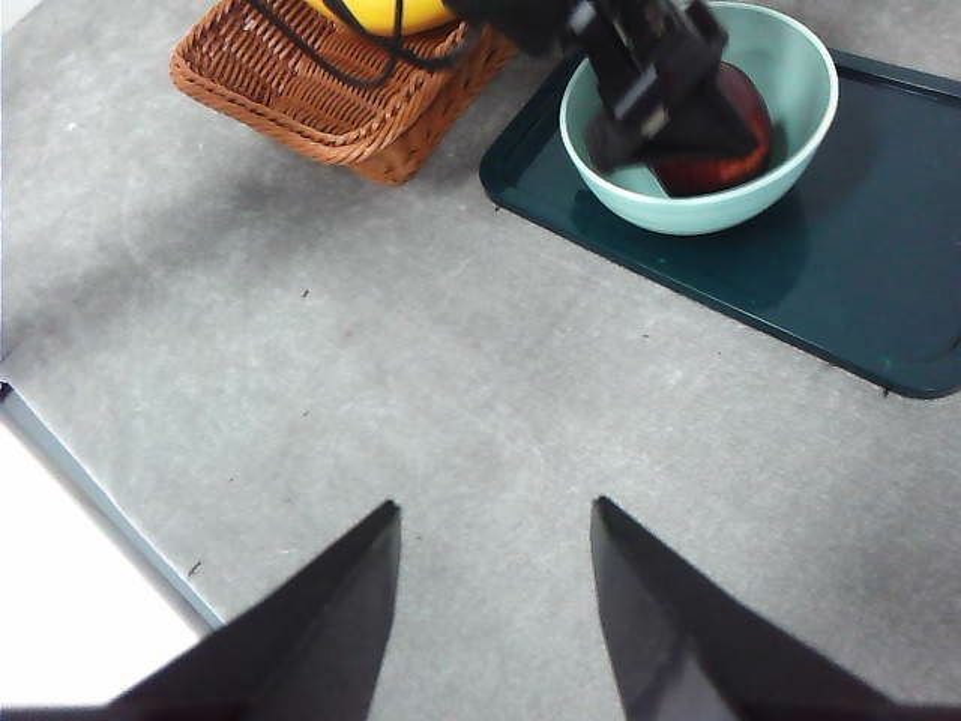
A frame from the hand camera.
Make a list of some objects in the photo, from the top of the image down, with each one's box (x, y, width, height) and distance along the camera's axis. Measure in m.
- brown wicker basket: [171, 0, 344, 185], 0.446 m
- mint green bowl: [560, 2, 278, 234], 0.310 m
- dark green tray: [480, 53, 481, 345], 0.310 m

